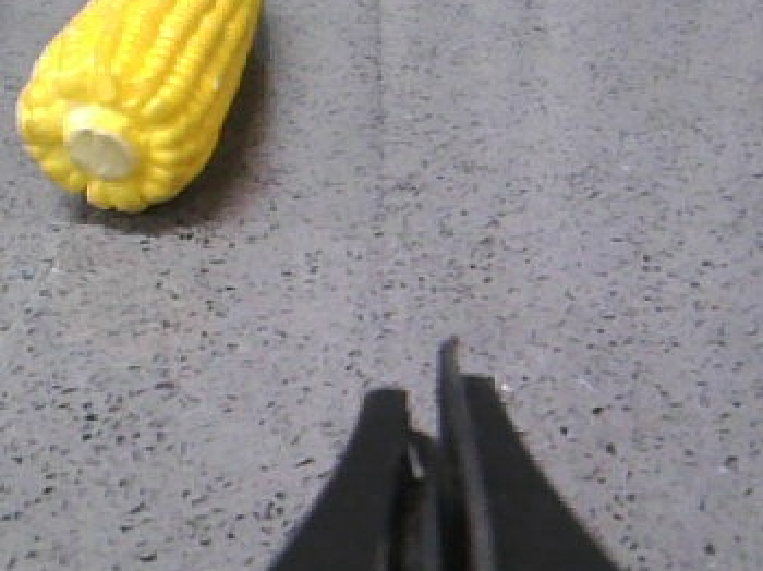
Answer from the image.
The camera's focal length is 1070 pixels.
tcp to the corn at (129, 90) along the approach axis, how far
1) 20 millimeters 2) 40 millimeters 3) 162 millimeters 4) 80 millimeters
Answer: 3) 162 millimeters
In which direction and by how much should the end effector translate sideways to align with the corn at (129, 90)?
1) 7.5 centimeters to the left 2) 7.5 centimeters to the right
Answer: 1) 7.5 centimeters to the left
